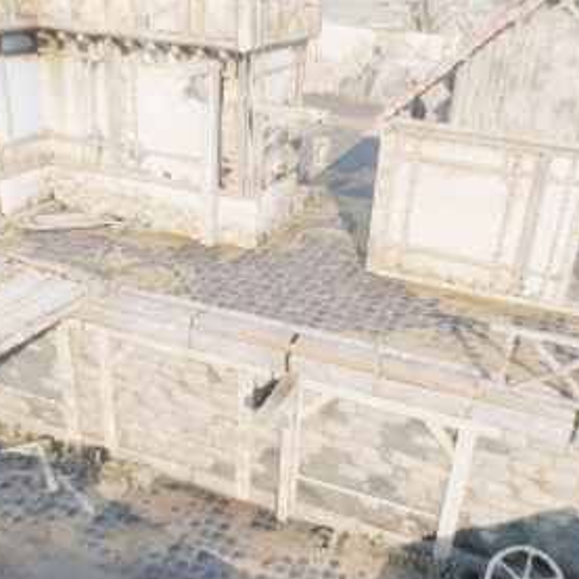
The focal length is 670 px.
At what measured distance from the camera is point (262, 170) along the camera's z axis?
13788mm

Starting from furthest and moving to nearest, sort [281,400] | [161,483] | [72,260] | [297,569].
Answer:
[72,260]
[161,483]
[297,569]
[281,400]

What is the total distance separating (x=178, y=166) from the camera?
1430 centimetres

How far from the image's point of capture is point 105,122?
14533 millimetres

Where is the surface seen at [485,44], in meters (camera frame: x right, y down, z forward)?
(3.24, -4.01, 10.95)

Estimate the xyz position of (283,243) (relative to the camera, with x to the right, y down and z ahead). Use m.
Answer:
(-0.12, -1.00, 14.60)

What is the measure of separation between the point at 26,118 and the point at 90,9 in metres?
2.96

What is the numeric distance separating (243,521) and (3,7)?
10.4m

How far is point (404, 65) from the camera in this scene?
96.6 ft

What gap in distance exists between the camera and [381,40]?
29.8 meters

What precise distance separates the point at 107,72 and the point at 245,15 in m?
3.60

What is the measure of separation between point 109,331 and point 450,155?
678 centimetres

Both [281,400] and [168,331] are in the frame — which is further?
[168,331]

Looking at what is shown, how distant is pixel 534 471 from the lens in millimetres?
9829

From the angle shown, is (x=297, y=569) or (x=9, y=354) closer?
(x=297, y=569)

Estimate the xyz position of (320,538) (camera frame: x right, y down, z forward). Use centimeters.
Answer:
(55, 427, 1141)

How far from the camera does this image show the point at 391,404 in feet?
33.2

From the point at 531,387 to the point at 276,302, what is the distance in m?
4.59

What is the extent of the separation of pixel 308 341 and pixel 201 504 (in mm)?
3820

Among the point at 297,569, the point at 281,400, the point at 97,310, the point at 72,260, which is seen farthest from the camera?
the point at 72,260

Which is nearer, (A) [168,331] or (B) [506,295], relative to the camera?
(A) [168,331]

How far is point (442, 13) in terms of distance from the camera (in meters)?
30.2

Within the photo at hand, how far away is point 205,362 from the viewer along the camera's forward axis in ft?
36.5
